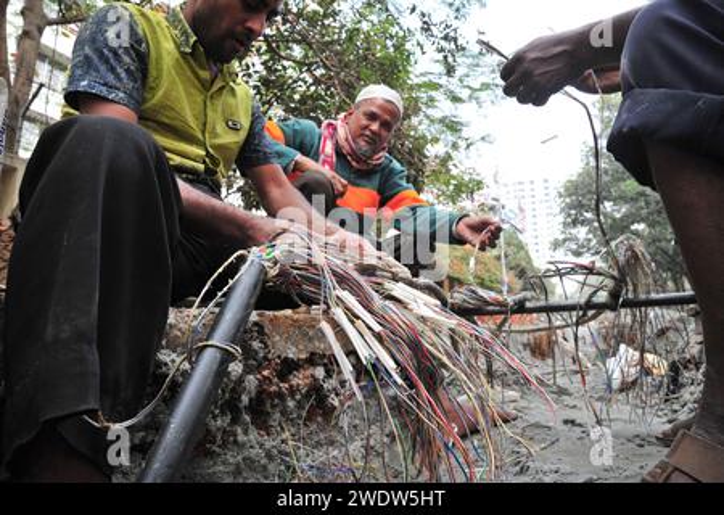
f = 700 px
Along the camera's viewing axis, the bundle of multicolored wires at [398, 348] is 120.5 centimetres out.
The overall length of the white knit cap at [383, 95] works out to 17.7 centimetres.
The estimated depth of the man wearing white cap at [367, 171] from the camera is 281.3 centimetres.
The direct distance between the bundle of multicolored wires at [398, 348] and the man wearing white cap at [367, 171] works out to 168.4 centimetres.
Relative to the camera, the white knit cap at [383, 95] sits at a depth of 286.6 centimetres.
